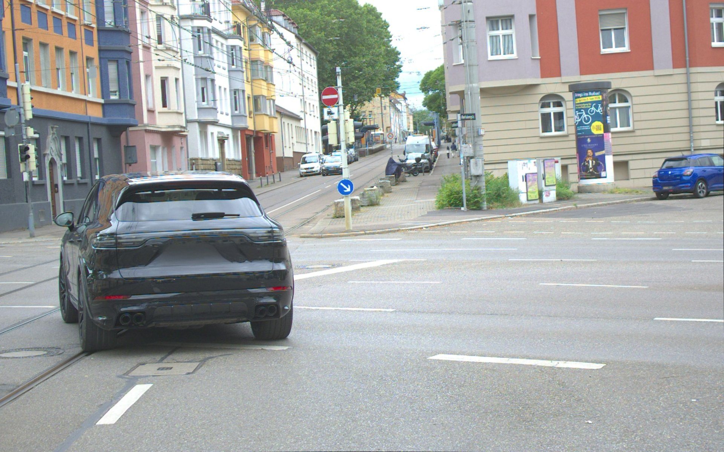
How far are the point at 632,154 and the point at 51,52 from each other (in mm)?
23801

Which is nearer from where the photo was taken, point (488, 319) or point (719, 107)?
point (488, 319)

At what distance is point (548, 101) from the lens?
53.7 meters

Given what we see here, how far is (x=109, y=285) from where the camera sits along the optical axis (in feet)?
36.5

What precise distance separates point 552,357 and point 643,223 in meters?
21.3

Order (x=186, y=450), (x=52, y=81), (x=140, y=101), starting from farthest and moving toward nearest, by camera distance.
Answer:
(x=140, y=101) > (x=52, y=81) > (x=186, y=450)

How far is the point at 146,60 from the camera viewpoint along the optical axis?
66276 mm

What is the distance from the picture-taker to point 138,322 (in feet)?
36.9

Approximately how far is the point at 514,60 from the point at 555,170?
1082cm

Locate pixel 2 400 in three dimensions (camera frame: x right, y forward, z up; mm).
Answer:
(-2676, 9691, -1339)

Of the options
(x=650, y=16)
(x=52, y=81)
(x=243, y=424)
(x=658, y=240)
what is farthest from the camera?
(x=650, y=16)

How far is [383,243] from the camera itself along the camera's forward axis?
27081 millimetres

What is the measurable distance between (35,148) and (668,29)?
86.3ft

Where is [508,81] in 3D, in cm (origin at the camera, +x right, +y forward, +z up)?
(616, 5342, 576)

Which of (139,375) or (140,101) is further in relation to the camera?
(140,101)

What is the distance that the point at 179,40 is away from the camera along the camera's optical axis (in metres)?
70.2

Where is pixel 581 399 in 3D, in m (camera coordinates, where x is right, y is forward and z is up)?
(1.58, 9.17, -1.26)

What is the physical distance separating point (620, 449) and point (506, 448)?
2.21 ft

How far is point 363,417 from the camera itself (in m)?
8.59

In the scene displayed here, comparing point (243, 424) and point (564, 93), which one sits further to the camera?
point (564, 93)

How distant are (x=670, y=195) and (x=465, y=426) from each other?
36.5 meters

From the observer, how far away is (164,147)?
6984 centimetres

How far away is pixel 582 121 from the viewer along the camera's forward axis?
5359 cm
